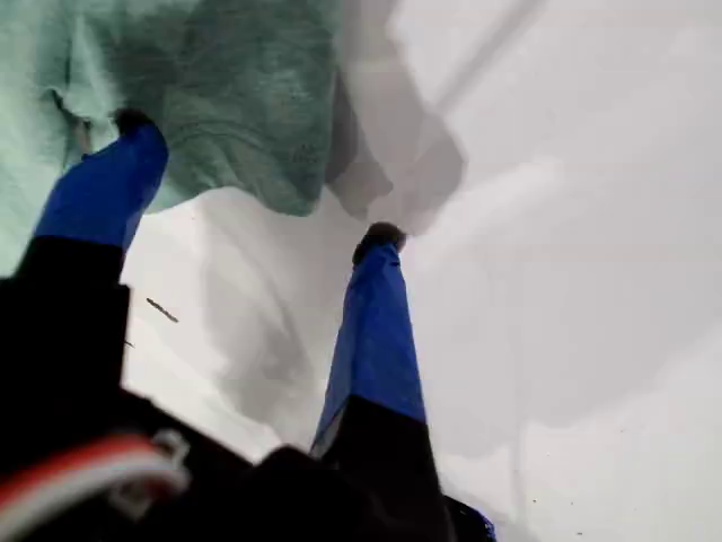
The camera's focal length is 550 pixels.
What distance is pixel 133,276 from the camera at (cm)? about 25.4 cm
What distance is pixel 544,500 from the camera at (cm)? about 21.4 cm
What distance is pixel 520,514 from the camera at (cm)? about 22.7 cm
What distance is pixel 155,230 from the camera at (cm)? about 23.2 cm
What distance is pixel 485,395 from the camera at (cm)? about 18.0 cm
